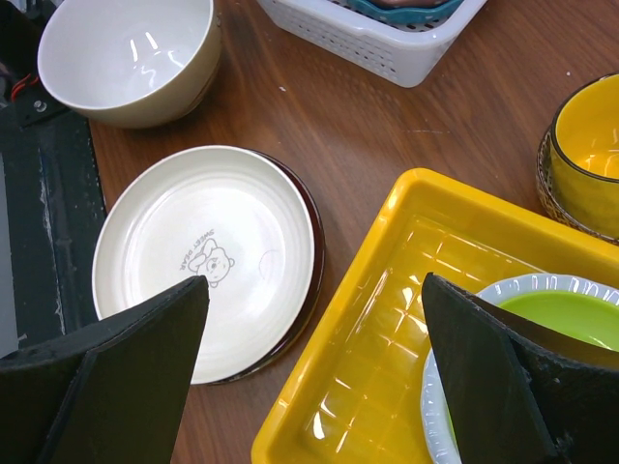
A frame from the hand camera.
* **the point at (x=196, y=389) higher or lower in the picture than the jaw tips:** lower
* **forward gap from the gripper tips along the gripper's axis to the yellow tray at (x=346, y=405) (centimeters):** 1
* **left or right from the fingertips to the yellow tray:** right
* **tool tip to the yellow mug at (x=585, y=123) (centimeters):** 25
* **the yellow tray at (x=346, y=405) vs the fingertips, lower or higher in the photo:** lower
